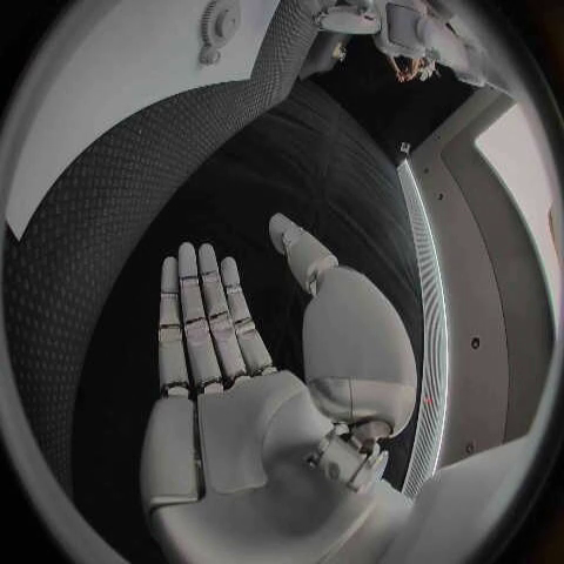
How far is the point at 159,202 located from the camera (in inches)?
7.88

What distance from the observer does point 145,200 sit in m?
0.166

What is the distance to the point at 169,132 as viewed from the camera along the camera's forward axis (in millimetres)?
144

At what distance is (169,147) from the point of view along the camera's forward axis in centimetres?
16.1

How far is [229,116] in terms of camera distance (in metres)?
0.257

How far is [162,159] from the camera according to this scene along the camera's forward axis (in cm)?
16.0

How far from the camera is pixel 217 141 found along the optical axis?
0.277 meters
